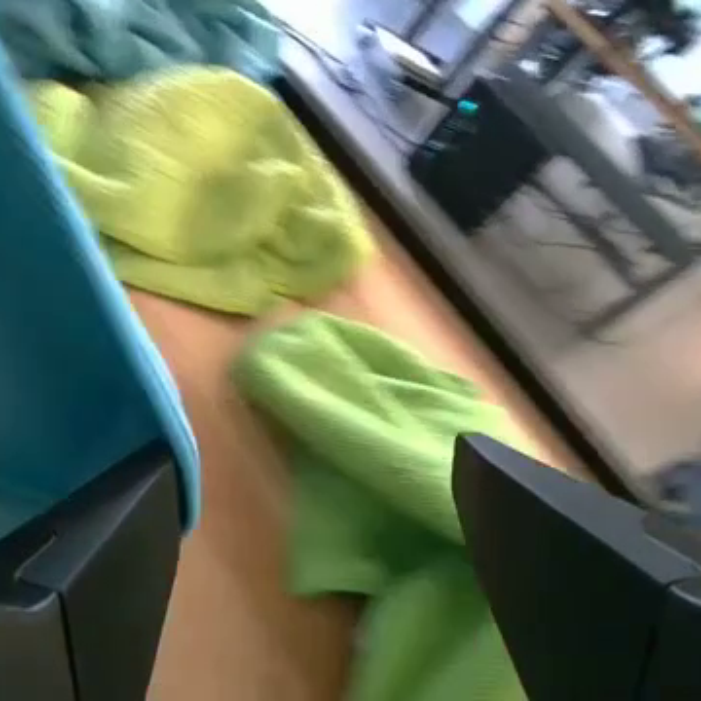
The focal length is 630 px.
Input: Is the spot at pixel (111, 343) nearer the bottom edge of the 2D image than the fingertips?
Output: No.
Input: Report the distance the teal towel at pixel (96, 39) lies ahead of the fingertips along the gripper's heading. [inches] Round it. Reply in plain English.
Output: In the gripper's forward direction, the gap from the tips to the teal towel at pixel (96, 39) measures 11 inches.
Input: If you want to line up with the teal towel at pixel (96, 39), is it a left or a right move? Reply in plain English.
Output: To bring the tool in line with the teal towel at pixel (96, 39), nudge it left.
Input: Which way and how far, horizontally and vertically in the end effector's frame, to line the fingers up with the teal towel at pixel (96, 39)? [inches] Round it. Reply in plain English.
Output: To center the teal towel at pixel (96, 39) on the tool axis, the gripper moves 4 inches to the left and 4 inches up.
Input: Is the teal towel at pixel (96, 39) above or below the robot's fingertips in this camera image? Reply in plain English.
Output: In the camera image, the teal towel at pixel (96, 39) is above the robot's fingertips.
